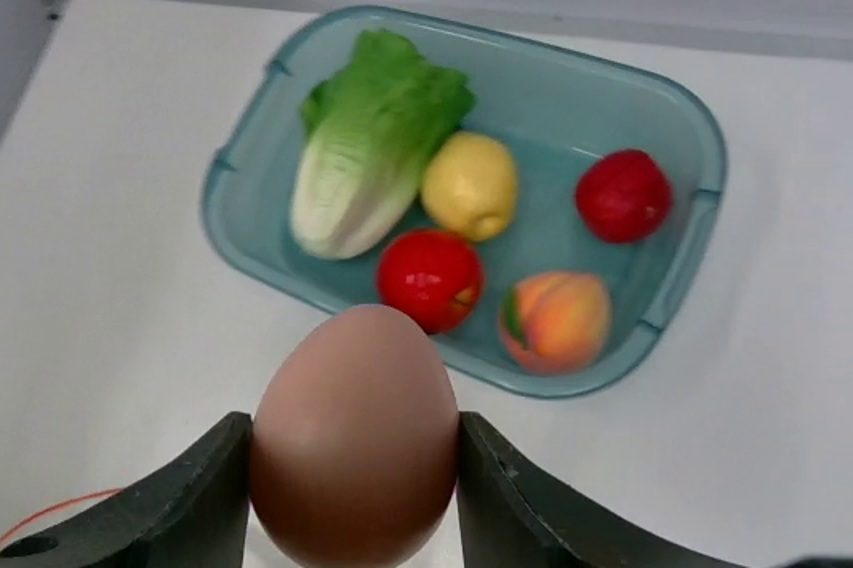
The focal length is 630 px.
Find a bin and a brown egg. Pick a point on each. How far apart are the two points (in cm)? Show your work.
Bin: at (692, 253), depth ≈ 40.5 cm
Brown egg: at (356, 509), depth ≈ 12.0 cm
Offset in the image plane ≈ 22.9 cm
Depth offset = 40.5 - 12.0 = 28.5 cm
Distance = √(offset in the image plane² + depth offset²) = √(22.9² + 28.5²) = 36.6 cm
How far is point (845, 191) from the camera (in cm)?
46.5
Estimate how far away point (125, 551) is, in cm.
7.0
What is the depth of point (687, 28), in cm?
53.4
